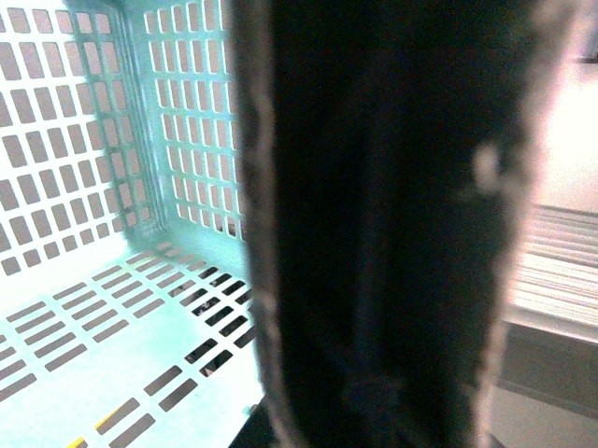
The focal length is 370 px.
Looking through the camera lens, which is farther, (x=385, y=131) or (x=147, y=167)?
(x=147, y=167)

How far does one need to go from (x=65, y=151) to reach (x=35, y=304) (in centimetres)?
11.4

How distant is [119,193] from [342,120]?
286mm

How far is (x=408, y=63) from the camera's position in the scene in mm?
64

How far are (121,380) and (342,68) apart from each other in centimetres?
22.7

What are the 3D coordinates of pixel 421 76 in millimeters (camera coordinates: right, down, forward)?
(21, -27, 64)

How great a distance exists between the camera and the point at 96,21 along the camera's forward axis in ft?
0.844

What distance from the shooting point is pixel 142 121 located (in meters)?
0.297

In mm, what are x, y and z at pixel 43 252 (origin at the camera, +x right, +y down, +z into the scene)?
(-189, 17, 273)

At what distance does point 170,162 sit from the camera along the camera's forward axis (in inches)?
12.14

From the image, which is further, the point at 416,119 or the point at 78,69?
the point at 78,69

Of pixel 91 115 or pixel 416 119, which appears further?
pixel 91 115

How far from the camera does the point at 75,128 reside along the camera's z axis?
0.875ft

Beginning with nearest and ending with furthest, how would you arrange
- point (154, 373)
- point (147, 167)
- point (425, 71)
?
1. point (425, 71)
2. point (154, 373)
3. point (147, 167)

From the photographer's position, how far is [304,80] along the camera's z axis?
70 mm

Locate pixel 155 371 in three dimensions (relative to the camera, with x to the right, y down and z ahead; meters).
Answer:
(-0.088, 0.088, 0.228)

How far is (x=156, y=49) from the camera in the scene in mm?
267

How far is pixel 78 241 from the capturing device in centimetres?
29.2

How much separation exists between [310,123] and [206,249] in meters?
0.258

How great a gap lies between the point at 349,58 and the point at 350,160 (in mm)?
18

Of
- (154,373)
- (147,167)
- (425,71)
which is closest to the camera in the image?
(425,71)

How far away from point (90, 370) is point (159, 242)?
131 mm

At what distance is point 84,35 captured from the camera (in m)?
0.254
